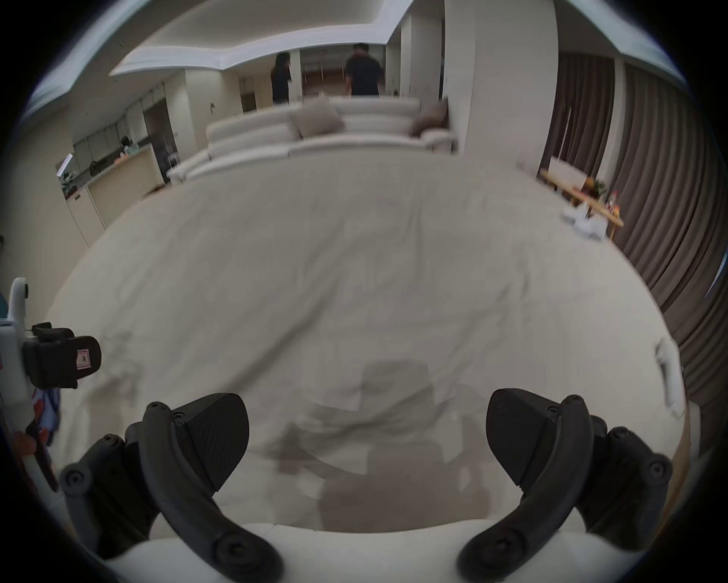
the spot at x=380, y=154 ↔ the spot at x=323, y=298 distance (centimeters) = 62.3
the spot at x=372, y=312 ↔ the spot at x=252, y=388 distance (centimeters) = 12.2
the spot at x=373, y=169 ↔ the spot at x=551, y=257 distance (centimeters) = 43.6
